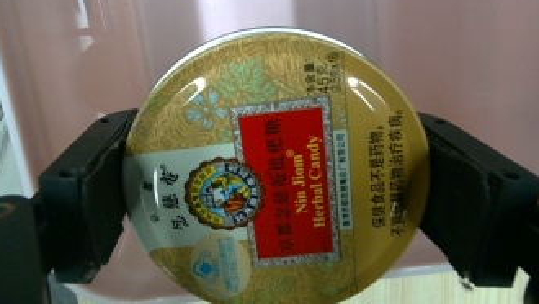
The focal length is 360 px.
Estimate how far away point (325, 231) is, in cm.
6.9
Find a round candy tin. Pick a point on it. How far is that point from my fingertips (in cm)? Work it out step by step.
Where the fingertips would meet: at (262, 128), depth ~ 11.2 cm
Round candy tin: at (276, 157), depth ~ 6.7 cm
Forward = object depth - fingertip depth = 6.7 - 11.2 = -4.5 cm
Right of the fingertips ~ -0.1 cm
Down from the fingertips ~ 0.3 cm
Total distance = sqrt(forward**2 + right**2 + down**2) = sqrt((-4.5)**2 + (-0.1)**2 + 0.3**2) = 4.5 cm
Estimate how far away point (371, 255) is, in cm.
7.1
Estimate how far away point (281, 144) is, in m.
0.066
